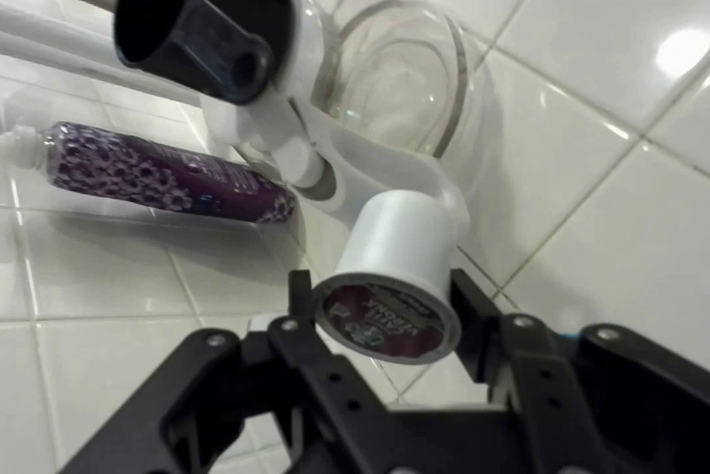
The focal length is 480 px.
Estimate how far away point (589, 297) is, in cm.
26.2
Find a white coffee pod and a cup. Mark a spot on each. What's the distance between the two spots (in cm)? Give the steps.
White coffee pod: at (403, 239), depth ≈ 15.1 cm
Cup: at (210, 49), depth ≈ 21.6 cm
Difference across the image ≈ 11.1 cm
Depth difference = 21.6 - 15.1 = 6.5 cm
Total distance = sqrt(difference across the image^2 + depth difference^2) = sqrt(11.1^2 + 6.5^2) = 12.9 cm
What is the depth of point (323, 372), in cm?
9.8
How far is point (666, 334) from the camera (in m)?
0.234
